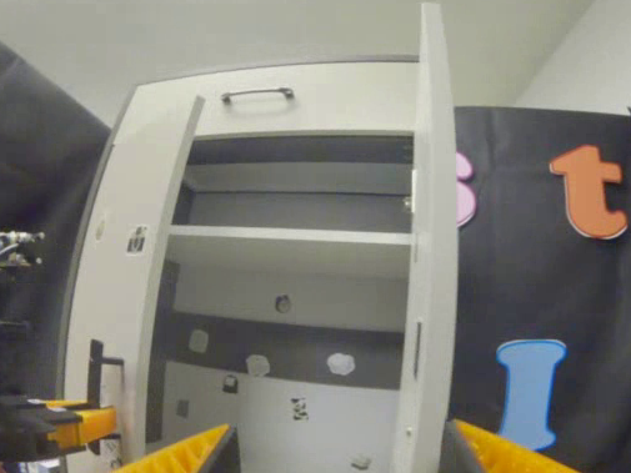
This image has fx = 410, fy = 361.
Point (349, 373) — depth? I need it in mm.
681
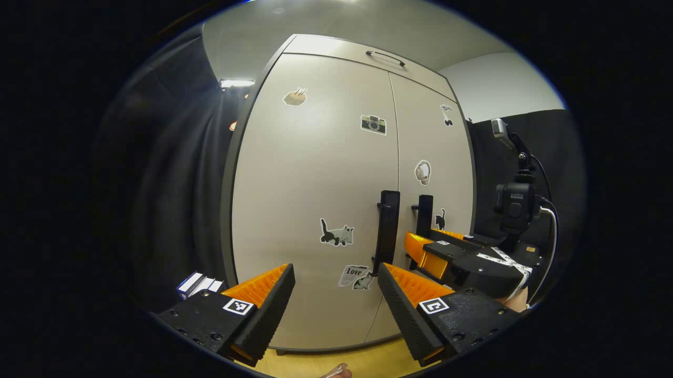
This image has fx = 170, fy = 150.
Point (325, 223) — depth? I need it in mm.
232
